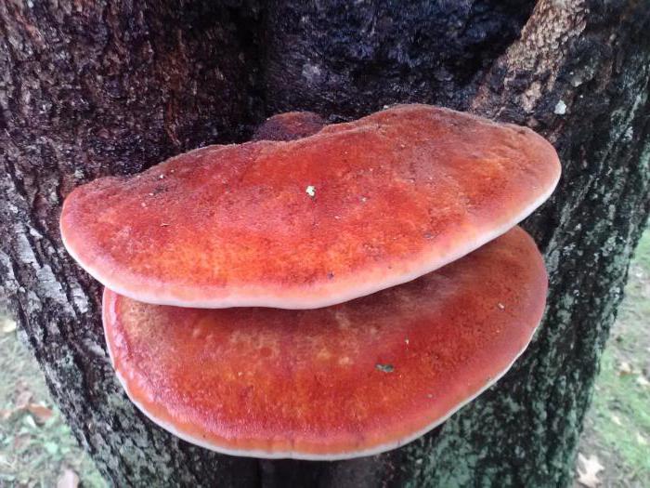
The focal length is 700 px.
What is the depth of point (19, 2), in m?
0.364
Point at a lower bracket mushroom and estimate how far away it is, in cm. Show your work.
Pixel: (331, 358)
Edges: (126, 391), (539, 321)
Apparent size = sqrt((539 - 126)^2 + (391 - 321)^2) = 419 px
Real size ≈ 22.0 cm
Depth = focal length * real size / apparent size = 700 * 22.0 / 419 = 36.8 cm
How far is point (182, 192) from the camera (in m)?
0.357
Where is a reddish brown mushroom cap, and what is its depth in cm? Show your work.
Pixel: (310, 209)
Edges: (69, 250), (559, 168)
Apparent size = sqrt((559 - 69)^2 + (250 - 168)^2) = 497 px
Real size ≈ 24.1 cm
Depth = focal length * real size / apparent size = 700 * 24.1 / 497 = 33.9 cm
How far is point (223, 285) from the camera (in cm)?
31.6
